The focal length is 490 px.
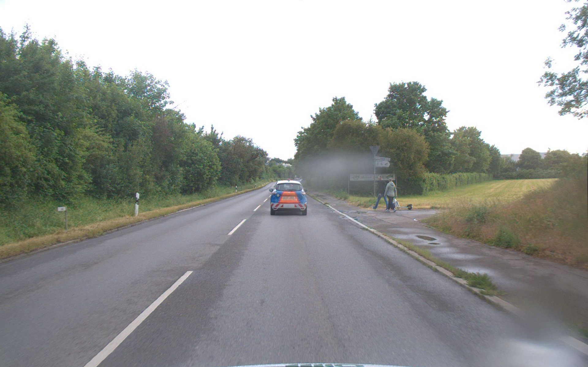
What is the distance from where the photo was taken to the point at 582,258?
8417mm

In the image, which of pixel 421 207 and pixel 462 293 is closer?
pixel 462 293

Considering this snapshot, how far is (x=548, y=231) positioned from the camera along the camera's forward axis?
1012 centimetres

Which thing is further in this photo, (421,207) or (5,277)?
(421,207)

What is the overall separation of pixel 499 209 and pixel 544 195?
4.43 feet

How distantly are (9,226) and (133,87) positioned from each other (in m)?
25.8

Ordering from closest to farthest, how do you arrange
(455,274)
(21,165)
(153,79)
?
(455,274)
(21,165)
(153,79)

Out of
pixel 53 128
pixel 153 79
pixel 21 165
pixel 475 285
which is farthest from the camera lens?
pixel 153 79

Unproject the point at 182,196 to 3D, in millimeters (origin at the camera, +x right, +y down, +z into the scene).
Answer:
(-9779, 1306, 41561)

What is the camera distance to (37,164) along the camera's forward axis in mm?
19774

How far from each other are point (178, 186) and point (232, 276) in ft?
119

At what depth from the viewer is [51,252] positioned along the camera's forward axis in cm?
1176

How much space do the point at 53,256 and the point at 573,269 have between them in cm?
1047

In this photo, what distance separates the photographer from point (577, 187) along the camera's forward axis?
40.3 feet

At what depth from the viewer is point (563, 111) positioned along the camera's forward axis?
16206mm

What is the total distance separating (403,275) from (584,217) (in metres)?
4.26

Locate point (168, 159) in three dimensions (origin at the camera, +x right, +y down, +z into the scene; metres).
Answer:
(-11.25, -1.76, 42.73)

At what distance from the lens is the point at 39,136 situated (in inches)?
808

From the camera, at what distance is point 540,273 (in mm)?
7955

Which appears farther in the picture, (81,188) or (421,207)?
(421,207)

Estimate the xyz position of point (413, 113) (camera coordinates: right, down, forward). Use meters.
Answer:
(16.99, -9.41, 72.91)

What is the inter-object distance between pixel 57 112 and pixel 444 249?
18.9m

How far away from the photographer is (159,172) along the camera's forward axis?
37.8 metres
